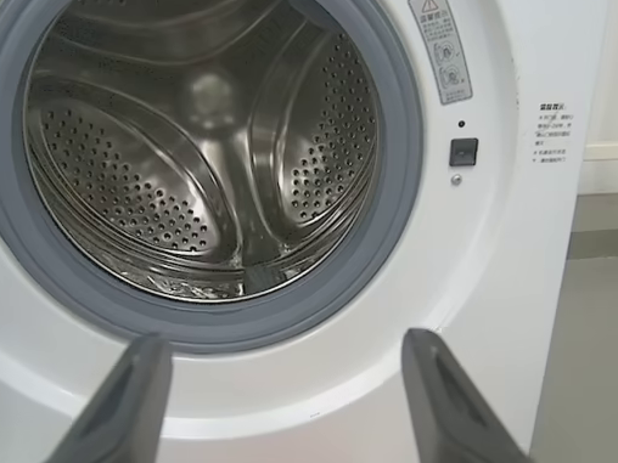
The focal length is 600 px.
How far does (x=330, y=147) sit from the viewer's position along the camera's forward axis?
83.4 centimetres

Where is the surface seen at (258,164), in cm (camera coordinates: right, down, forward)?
(-6.9, -9.0, 83.6)

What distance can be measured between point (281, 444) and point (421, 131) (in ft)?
1.006

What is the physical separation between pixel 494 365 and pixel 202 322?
0.888 ft

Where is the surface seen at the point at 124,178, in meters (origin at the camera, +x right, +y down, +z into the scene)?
(-0.254, -0.072, 0.831)

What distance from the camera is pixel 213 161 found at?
2.727ft

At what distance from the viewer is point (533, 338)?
53.5cm

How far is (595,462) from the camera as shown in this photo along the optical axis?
2.585 feet

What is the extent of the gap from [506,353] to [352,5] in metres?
0.328

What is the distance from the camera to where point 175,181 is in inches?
33.05

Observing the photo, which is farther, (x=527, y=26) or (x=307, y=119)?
(x=307, y=119)

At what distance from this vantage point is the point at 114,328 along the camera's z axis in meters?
0.497

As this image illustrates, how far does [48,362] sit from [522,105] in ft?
1.447

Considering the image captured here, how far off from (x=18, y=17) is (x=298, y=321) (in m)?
0.312

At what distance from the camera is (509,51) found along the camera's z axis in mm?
446

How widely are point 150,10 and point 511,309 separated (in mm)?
554

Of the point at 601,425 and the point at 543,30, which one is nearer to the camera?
the point at 543,30

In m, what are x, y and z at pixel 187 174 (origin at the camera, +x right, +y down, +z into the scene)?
(-0.167, -0.077, 0.835)

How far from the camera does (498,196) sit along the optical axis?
49.6cm

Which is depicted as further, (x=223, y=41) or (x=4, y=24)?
(x=223, y=41)

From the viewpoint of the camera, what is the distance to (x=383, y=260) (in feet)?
1.667
